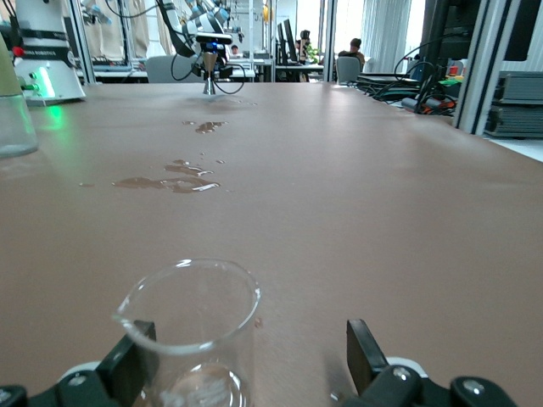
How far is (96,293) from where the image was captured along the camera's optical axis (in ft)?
0.704

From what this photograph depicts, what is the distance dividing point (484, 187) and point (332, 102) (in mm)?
712

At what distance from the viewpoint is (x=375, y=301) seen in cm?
21.0

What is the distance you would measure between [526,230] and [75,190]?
0.461 metres

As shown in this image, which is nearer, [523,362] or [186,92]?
[523,362]

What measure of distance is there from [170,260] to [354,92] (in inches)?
46.92

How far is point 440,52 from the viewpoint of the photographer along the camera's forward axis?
3.636 ft

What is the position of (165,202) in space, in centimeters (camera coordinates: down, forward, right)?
(-0.3, 34.4, -11.3)

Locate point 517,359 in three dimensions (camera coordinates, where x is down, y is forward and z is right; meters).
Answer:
(0.081, 0.171, 0.128)

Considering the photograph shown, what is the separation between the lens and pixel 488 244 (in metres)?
0.272

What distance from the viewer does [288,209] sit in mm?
329

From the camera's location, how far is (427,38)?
3.792 feet

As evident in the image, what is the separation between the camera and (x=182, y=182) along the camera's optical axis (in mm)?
395

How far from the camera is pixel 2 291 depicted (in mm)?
216

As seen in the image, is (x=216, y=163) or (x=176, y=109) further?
(x=176, y=109)

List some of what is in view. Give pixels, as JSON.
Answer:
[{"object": "tiny clear glass cup", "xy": [191, 340]}]

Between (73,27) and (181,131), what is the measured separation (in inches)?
50.14

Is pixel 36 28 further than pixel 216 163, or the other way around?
pixel 36 28
